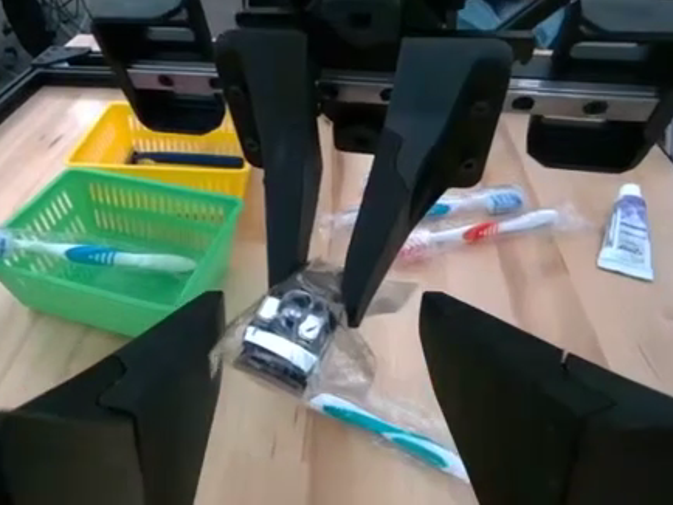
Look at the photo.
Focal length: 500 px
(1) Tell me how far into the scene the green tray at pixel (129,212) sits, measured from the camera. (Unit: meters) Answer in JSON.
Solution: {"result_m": 0.402}
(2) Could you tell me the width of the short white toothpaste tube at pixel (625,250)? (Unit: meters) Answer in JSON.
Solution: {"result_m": 0.033}
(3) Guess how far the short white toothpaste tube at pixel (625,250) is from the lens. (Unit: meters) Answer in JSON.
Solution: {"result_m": 0.390}
